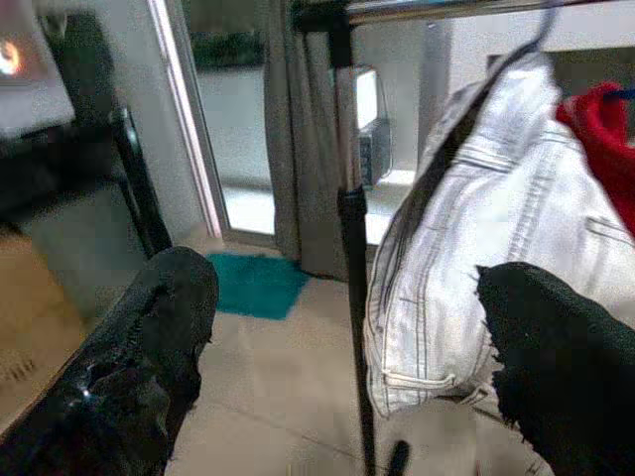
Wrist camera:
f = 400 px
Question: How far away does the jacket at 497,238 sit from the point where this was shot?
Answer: about 26.6 cm

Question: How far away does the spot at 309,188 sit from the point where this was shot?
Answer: about 119.2 cm

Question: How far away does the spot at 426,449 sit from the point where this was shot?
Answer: about 84.9 cm

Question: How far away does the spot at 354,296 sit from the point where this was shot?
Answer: about 49.7 cm

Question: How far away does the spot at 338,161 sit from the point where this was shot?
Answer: about 42.5 cm

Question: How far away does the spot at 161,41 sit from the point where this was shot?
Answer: about 138.9 cm

